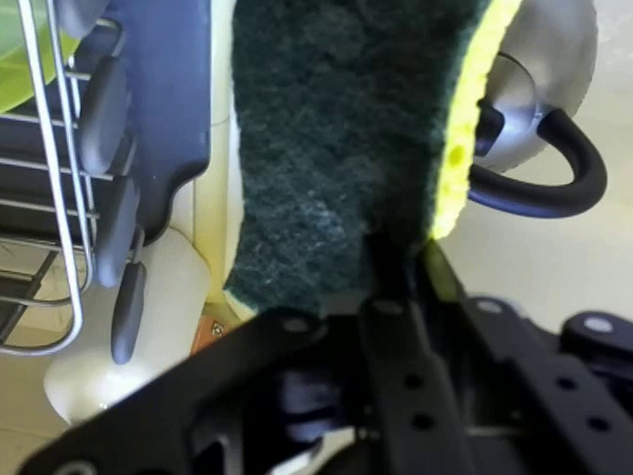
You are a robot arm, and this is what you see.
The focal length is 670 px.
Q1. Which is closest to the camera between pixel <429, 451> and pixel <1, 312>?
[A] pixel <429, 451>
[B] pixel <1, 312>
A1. [A] pixel <429, 451>

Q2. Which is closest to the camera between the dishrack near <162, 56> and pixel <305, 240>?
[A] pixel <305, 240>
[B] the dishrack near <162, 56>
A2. [A] pixel <305, 240>

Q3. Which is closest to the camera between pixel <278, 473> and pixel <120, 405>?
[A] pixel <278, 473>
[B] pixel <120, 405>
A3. [B] pixel <120, 405>

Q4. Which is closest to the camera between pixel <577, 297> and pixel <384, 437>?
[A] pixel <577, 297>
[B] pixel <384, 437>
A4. [B] pixel <384, 437>

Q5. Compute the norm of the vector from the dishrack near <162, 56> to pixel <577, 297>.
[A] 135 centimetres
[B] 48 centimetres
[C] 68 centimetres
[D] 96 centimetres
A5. [B] 48 centimetres

